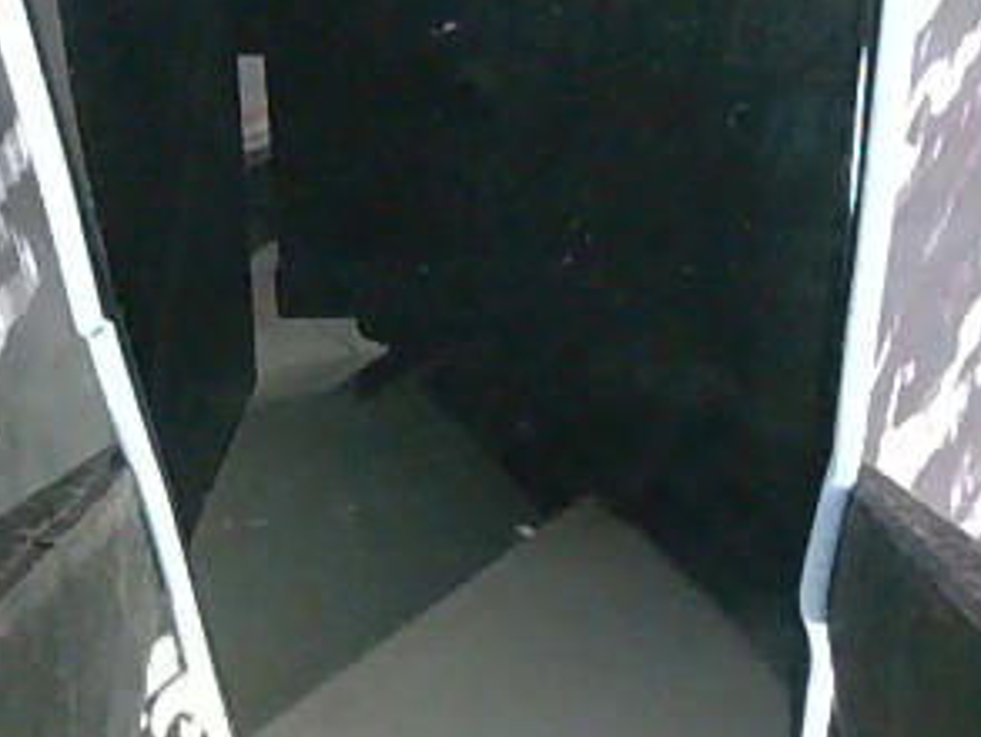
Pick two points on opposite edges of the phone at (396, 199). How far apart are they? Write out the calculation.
Actual size ~ 7.3 cm
Edges: (55, 220), (887, 171)
Size in pixels = sqrt((887 - 55)**2 + (220 - 171)**2) = 833 px
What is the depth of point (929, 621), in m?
0.11
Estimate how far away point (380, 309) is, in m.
0.12
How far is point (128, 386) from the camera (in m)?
0.12
